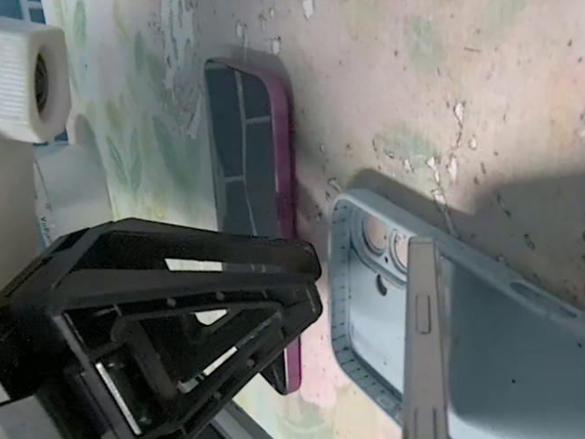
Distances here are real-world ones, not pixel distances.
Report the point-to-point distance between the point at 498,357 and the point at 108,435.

That's roughly 11.9 centimetres.

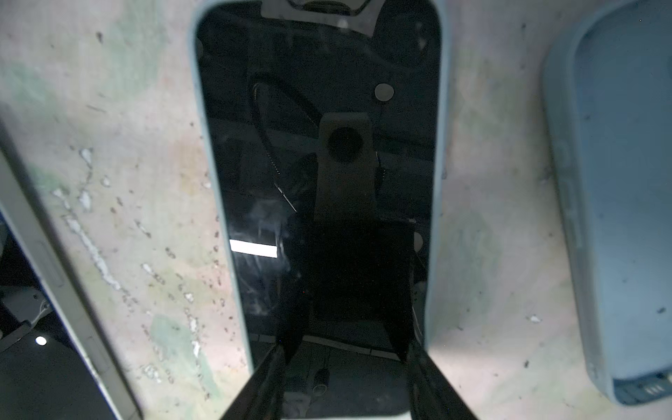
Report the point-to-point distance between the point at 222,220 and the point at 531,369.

That's roughly 15.1 centimetres.

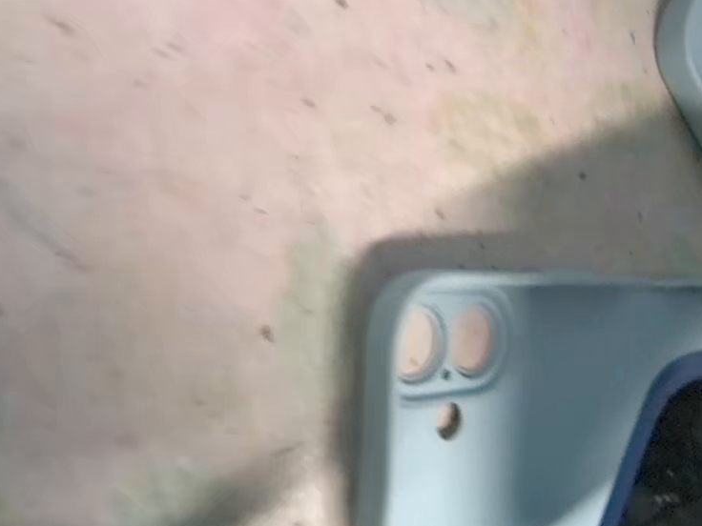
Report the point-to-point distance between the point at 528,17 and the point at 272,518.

That's roughly 12.2 centimetres.

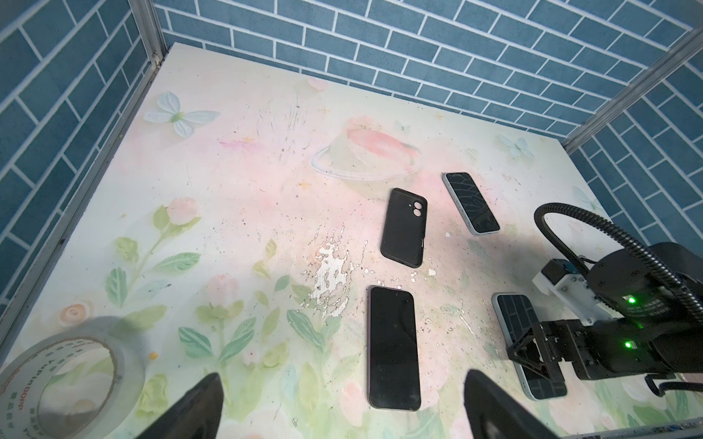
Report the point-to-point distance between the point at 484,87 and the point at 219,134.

That's roughly 67.9 centimetres.

